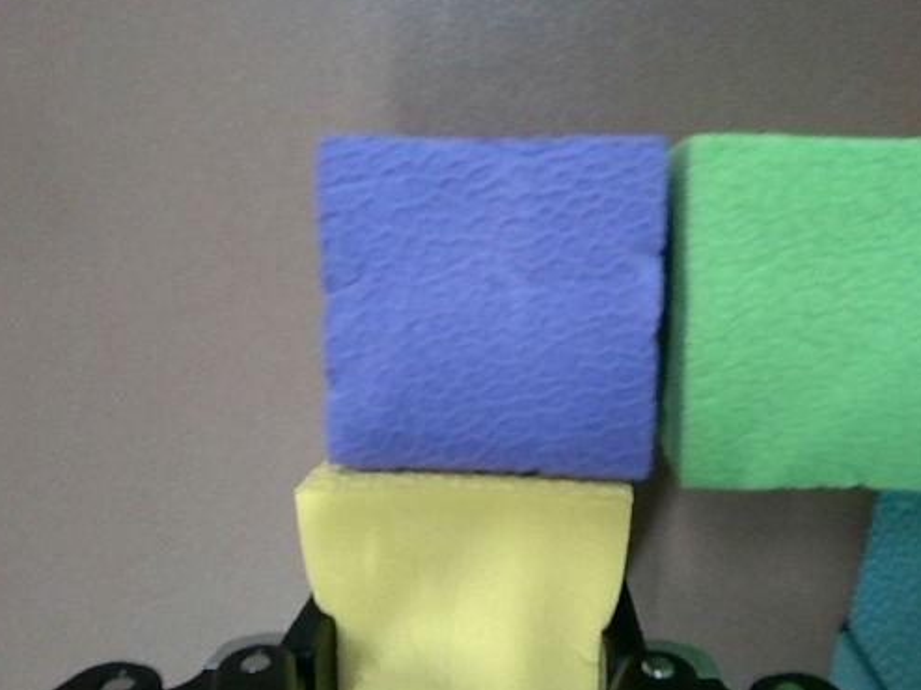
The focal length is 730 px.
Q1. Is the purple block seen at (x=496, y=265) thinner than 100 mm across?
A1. Yep

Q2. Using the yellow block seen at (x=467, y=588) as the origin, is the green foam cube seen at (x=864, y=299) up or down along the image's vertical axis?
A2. up

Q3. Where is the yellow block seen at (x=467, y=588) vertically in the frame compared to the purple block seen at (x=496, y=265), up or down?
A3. down

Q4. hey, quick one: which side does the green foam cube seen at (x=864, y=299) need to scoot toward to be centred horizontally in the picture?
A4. left

